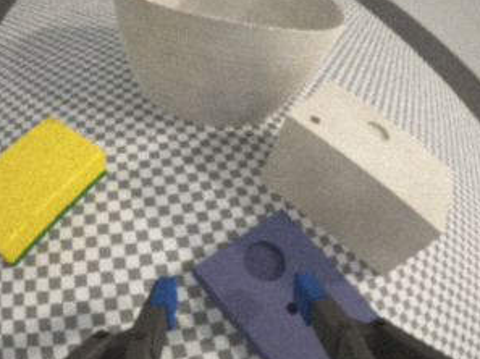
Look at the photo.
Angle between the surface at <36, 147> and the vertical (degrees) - 90°
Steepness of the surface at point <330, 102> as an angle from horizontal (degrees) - 0°
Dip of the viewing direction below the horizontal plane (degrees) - 50°
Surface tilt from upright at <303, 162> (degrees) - 0°
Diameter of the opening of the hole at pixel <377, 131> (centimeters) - 2 centimetres
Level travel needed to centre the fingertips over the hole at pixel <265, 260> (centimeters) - 4 centimetres
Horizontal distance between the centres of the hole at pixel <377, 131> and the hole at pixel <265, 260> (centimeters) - 11 centimetres
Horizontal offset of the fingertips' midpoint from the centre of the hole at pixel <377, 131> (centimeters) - 15 centimetres
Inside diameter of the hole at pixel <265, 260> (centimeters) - 3 centimetres
